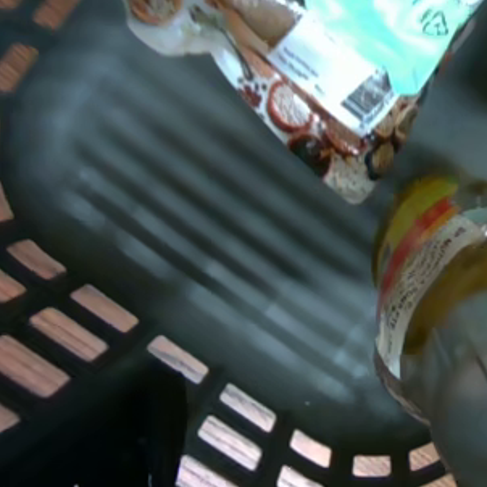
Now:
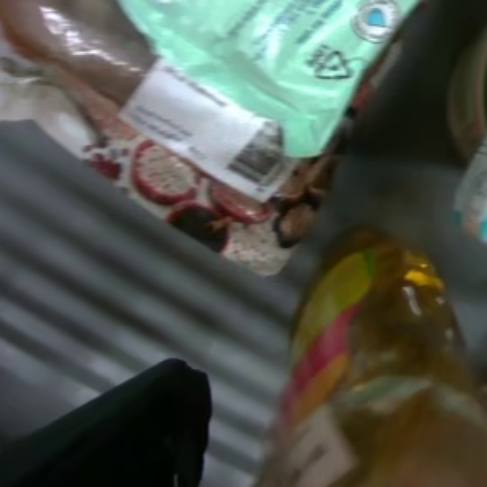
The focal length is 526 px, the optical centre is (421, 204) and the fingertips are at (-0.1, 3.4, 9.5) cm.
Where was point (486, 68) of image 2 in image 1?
out of view
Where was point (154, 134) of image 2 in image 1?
[290, 72]
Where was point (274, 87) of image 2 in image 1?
[391, 38]
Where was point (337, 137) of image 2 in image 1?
[424, 88]
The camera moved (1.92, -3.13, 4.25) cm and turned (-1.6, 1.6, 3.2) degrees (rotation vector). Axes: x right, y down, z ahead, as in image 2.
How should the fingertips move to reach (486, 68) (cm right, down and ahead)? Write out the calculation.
Match in image 1: out of view, so can't triangulate
Depth by eye: about 13.3 cm
Right of the camera = (x - centre x) * depth / focal length = (486 - 421) * 13.3 / 526 = 1.6 cm
Down from the camera = (y - centre y) * depth / focal length = (68 - 204) * 13.3 / 526 = -3.4 cm
Offset = (right, down, depth) - fingertips = (1.6, -3.4, 13.3) - (-0.1, 3.4, 9.5) = (1.7, -6.8, 3.8) cm
Between the fingers? no
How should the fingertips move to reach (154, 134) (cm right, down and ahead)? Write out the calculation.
Match in image 1: (290, 72)
Lens distortion: small
Corrected for the turn = (290, 72) rotated by (1.6, -1.6, -3.2) degrees = (266, 63)
Disparity in x = 266 - 154 = 112 px
Pixels from centre = 266 - 421 = -155 px
Depth = (focal length * move right - pixels from centre * move ahead) / disparity = (526 * 1.92 - (-155) * 4.25) / 112 = (1009.92 - (-658.75)) / 112 = 1668.67 / 112 = 14.9 cm
Right of the camera = (x - centre x) * depth / focal length = (154 - 421) * 14.9 / 526 = -7.6 cm
Down from the camera = (y - centre y) * depth / focal length = (134 - 204) * 14.9 / 526 = -2.0 cm
Offset = (right, down, depth) - fingertips = (-7.6, -2.0, 14.9) - (-0.1, 3.4, 9.5) = (-7.5, -5.4, 5.4) cm
Between the fingers? no
